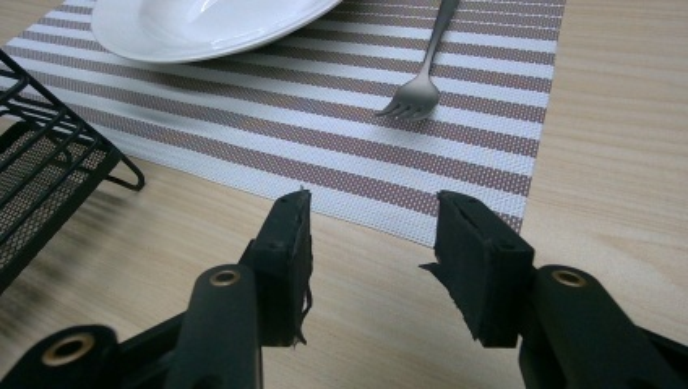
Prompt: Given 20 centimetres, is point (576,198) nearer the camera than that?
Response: yes

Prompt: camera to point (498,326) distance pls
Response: 7.5 centimetres

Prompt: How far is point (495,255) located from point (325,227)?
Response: 10.2 centimetres

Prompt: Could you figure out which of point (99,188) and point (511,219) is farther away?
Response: point (99,188)

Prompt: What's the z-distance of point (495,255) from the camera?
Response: 7.0 centimetres

